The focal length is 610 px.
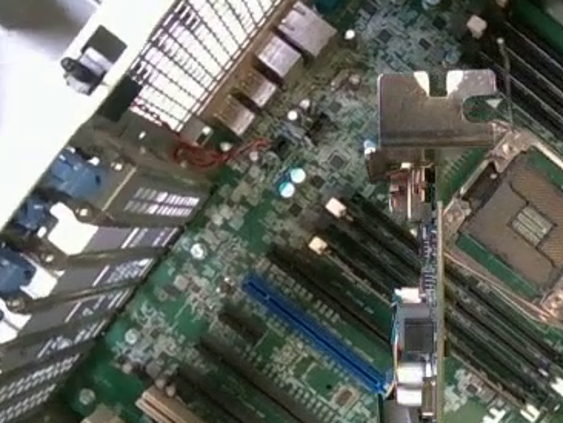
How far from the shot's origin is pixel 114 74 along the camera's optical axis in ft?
0.60

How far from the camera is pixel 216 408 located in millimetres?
320

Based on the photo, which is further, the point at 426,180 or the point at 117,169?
the point at 117,169

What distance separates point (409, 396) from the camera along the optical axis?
138mm

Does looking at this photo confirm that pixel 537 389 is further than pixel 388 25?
No

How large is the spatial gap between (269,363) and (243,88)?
14.3 centimetres

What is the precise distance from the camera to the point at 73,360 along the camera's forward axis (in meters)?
0.32

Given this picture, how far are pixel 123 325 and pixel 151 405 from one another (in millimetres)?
46

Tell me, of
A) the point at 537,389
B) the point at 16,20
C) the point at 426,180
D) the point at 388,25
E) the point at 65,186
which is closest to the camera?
the point at 426,180

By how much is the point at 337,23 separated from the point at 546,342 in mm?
200

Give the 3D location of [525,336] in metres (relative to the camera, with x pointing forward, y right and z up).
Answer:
(0.299, 0.127, -0.065)

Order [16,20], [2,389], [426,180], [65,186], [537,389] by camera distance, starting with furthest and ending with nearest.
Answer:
[16,20], [537,389], [2,389], [65,186], [426,180]

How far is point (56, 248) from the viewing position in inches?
8.92

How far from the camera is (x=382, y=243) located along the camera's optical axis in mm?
312

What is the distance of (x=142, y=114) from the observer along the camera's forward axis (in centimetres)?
24.8

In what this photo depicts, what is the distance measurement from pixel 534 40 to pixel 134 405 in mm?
286

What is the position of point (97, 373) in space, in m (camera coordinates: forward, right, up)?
(0.337, -0.099, -0.088)

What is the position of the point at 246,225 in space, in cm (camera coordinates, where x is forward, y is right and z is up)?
(32.8, -1.8, -0.8)

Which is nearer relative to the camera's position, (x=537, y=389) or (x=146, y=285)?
(x=537, y=389)

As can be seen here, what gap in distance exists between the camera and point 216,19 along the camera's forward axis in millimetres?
244

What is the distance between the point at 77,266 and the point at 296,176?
0.394ft

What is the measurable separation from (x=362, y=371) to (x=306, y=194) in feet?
0.32

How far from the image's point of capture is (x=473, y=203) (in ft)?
1.01
